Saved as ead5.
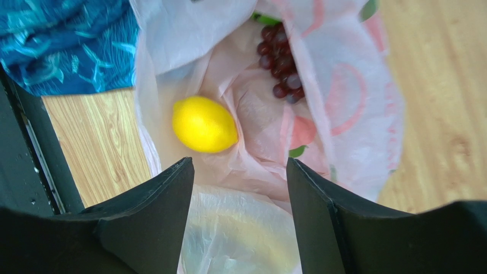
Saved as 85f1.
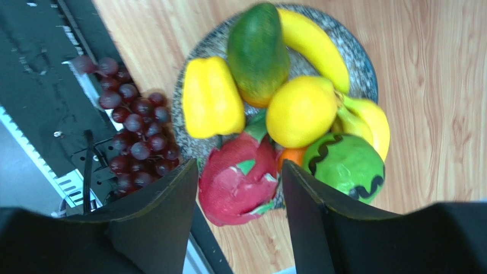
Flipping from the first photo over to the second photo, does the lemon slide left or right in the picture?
Right
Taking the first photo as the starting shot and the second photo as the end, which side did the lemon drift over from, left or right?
Left
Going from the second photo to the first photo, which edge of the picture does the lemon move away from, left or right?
Right
